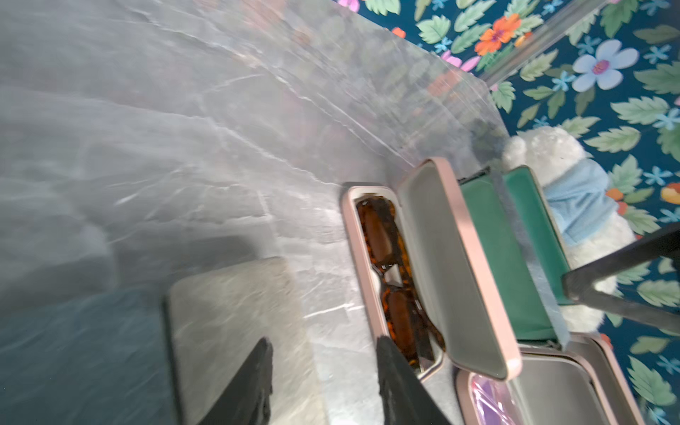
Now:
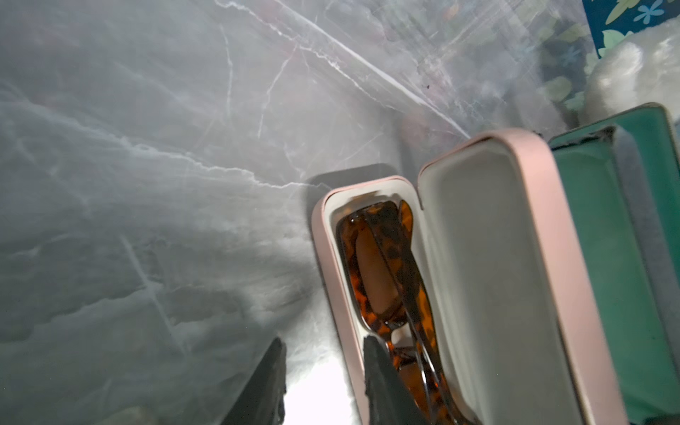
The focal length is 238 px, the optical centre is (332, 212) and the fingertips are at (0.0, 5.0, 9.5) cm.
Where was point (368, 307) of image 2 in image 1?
[372, 255]
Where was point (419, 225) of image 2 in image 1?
[399, 214]
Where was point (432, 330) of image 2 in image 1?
[409, 269]
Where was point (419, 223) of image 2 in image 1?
[399, 213]
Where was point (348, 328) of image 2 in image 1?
[363, 264]
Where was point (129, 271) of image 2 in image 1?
[260, 206]
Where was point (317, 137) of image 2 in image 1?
[343, 164]
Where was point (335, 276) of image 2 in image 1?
[356, 233]
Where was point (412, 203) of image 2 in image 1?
[394, 202]
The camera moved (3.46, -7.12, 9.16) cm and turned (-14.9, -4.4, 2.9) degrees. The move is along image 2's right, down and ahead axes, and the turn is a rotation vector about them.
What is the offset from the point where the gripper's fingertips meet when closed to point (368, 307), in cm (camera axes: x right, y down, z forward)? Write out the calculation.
In image 1: (372, 255)
Lens distortion: small
Corrected for the turn = (372, 255) rotated by (14.9, 4.4, -2.9) degrees = (391, 190)
Disparity in y = 190 - 307 = -117 px
Pixels from centre = 190 - 212 = -22 px
Depth = (focal length × move down - pixels from centre × move ahead) / disparity = (238 × (-7.12) - (-22) × 9.16) / (-117) = (-1694.56 - (-201.52)) / (-117) = -1493.04 / (-117) = 12.8 cm
Right of the camera ≈ 1.9 cm
Down from the camera ≈ 4.8 cm
Offset = (right, down, depth) - fingertips = (1.9, 4.8, 12.8) - (0.0, 5.0, 9.5) = (1.9, -0.2, 3.3) cm
Is that point where the fingertips would close? no
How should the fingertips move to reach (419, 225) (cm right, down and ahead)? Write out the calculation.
In image 1: (399, 214)
Lens distortion: small
Corrected for the turn = (399, 214) rotated by (14.9, 4.4, -2.9) degrees = (420, 146)
Disparity in y = 146 - 225 = -79 px
Pixels from centre = 146 - 212 = -66 px
Depth = (focal length × move down - pixels from centre × move ahead) / disparity = (238 × (-7.12) - (-66) × 9.16) / (-79) = (-1694.56 - (-604.56)) / (-79) = -1090 / (-79) = 13.8 cm
Right of the camera = (x - centre x) × depth / focal length = (419 - 332) × 13.8 / 238 = 5.0 cm
Down from the camera = (y - centre y) × depth / focal length = (225 - 212) × 13.8 / 238 = 0.8 cm
Offset = (right, down, depth) - fingertips = (5.0, 0.8, 13.8) - (0.0, 5.0, 9.5) = (5.0, -4.2, 4.3) cm
Is that point where the fingertips would close? no
